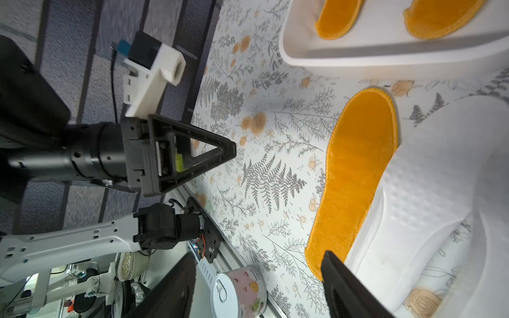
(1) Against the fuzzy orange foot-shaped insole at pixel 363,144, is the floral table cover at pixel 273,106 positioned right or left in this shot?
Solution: Left.
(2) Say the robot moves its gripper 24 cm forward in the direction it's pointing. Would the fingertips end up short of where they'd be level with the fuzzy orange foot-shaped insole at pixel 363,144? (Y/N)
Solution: N.
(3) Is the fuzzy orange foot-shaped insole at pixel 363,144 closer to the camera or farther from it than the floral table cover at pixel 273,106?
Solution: Closer.
